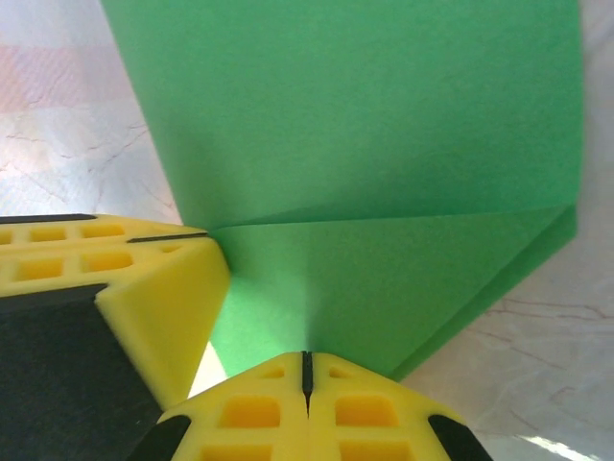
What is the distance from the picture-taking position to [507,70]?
0.052m

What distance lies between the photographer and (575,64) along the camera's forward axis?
48mm

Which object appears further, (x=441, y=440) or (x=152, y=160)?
(x=152, y=160)

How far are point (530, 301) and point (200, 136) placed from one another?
0.081 m

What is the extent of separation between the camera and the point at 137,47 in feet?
0.326

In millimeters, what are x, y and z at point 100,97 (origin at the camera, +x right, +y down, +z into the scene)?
(-65, -43, 120)

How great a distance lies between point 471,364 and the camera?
0.238 feet

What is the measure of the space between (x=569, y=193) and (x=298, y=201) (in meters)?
0.050

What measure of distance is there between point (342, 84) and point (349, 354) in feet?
0.193

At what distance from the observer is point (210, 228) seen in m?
0.107

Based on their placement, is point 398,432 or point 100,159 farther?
point 100,159

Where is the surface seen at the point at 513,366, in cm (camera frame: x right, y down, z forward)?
(3.8, 2.4, 6.7)

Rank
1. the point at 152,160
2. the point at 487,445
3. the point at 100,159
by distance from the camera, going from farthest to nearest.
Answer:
the point at 100,159, the point at 152,160, the point at 487,445

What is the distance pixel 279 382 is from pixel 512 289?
46 mm

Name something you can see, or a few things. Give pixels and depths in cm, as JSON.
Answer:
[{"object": "paper", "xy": [365, 116], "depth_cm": 6.8}]

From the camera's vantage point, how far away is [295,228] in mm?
86

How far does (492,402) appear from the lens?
0.238 feet

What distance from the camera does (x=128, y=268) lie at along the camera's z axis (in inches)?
3.05
